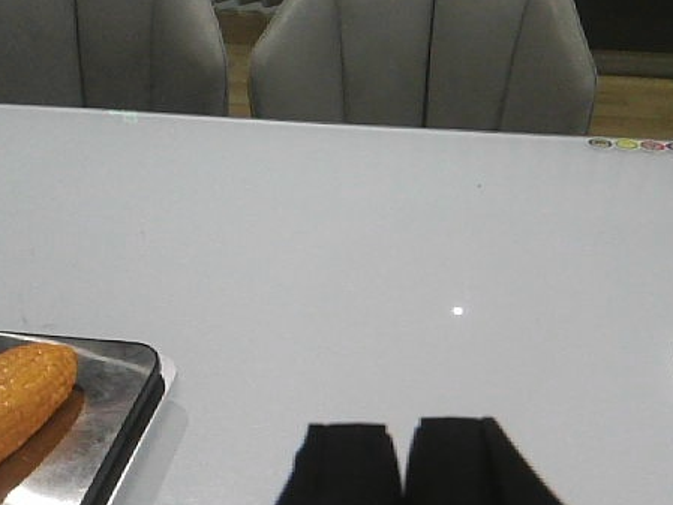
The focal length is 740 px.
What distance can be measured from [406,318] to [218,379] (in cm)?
14.2

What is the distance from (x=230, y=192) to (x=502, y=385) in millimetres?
343

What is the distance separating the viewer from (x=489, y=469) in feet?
0.328

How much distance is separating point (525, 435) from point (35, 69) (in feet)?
3.238

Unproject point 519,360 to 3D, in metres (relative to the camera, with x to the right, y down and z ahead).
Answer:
(0.124, 0.073, 0.492)

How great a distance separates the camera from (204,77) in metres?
1.034

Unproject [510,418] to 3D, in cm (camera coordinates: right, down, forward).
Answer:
(10.7, 10.3, 44.6)

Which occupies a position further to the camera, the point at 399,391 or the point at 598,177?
the point at 598,177

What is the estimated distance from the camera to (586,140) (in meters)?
0.794

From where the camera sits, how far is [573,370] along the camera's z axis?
48.2cm

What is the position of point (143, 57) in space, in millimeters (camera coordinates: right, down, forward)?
(-281, -284, 1116)

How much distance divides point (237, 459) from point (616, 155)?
0.534 metres

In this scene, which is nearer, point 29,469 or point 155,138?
point 29,469

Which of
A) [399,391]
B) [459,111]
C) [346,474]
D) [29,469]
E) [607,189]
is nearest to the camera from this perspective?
[346,474]

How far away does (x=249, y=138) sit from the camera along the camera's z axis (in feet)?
2.656

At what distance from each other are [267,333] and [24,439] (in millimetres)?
178

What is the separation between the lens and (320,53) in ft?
3.481

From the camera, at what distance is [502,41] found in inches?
40.35

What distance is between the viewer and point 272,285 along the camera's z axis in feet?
1.880

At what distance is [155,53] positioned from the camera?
109.6cm

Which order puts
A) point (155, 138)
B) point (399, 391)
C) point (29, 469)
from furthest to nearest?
1. point (155, 138)
2. point (399, 391)
3. point (29, 469)

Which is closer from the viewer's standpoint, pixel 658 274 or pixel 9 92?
pixel 658 274

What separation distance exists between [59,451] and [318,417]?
14.5 centimetres
